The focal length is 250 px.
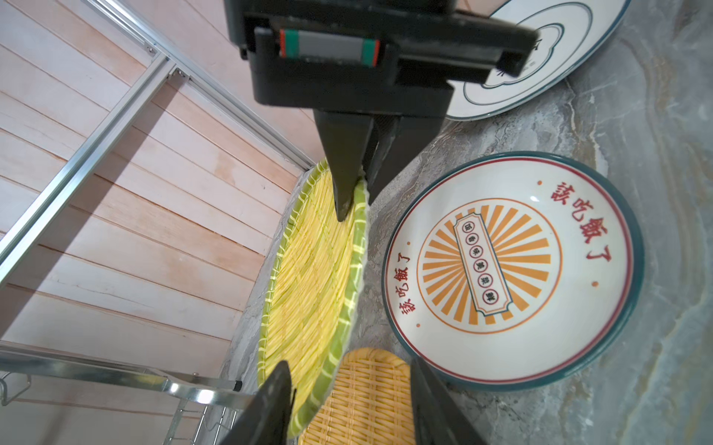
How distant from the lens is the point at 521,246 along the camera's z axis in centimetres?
21.0

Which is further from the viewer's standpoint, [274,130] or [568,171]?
[274,130]

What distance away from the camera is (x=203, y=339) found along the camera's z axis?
0.552m

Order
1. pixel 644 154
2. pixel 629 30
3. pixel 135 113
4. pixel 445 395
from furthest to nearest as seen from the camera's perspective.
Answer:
1. pixel 135 113
2. pixel 629 30
3. pixel 644 154
4. pixel 445 395

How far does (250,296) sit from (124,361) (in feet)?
0.789

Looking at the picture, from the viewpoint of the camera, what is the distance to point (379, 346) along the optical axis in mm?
274

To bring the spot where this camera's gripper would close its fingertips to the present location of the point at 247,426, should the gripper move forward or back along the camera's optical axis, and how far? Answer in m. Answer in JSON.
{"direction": "back", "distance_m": 0.030}

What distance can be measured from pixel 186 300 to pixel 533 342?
0.613 meters

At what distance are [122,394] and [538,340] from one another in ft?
2.164

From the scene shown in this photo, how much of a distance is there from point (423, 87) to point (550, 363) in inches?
6.92

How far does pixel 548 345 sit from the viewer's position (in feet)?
0.545

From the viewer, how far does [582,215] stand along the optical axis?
0.184 meters

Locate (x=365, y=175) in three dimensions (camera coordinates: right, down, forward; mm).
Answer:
(8, -26, 128)

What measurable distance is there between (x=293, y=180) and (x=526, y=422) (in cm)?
69.2

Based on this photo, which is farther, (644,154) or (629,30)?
(629,30)

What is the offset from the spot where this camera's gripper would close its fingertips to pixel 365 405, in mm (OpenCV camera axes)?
(16, 108, 147)

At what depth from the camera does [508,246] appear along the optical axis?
0.715ft

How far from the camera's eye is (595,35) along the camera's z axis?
236mm

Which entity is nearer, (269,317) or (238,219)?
(269,317)

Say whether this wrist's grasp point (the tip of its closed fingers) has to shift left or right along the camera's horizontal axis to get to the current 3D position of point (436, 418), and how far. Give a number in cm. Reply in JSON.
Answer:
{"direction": "right", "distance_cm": 2.3}

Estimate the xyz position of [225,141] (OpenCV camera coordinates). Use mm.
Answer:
(-316, -210, 639)

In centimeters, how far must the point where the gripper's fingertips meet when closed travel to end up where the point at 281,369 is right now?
2.4

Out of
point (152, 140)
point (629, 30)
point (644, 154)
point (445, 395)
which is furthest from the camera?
point (152, 140)

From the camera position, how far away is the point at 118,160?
19.74 inches

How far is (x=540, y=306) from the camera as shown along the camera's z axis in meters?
0.183

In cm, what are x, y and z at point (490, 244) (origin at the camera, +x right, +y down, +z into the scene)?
(13.0, 1.3, 23.0)

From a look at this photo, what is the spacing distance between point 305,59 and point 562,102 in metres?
0.290
